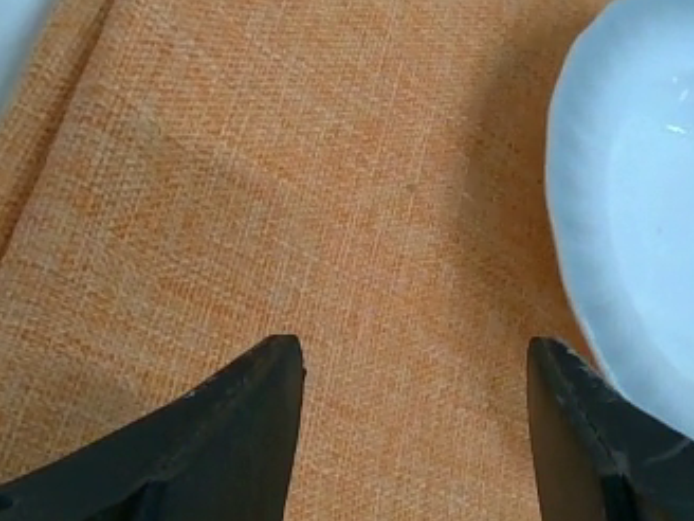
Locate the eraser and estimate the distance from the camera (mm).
Can't see any eraser
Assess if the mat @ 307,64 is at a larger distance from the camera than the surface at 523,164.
Nope
